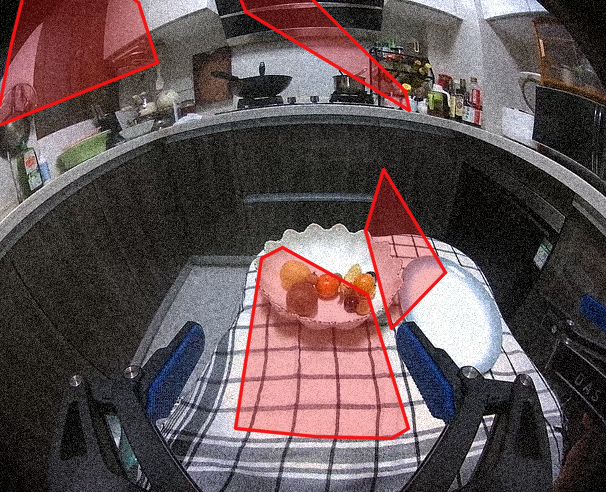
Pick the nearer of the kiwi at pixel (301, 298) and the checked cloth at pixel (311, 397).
the checked cloth
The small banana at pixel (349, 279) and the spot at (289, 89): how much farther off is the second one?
approximately 71.8cm
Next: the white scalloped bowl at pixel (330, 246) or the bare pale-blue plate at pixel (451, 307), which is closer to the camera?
the bare pale-blue plate
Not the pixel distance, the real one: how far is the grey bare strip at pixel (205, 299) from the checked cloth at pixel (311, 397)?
approximately 98.1cm
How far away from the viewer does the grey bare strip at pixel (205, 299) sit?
approximately 113.5cm
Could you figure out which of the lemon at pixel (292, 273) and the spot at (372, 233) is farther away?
the spot at (372, 233)
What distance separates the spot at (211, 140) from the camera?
approximately 87.1cm
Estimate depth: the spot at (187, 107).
approximately 111.2cm
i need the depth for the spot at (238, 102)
approximately 95.6cm
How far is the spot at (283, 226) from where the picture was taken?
approximately 112.4cm
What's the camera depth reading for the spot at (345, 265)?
approximately 53.3cm
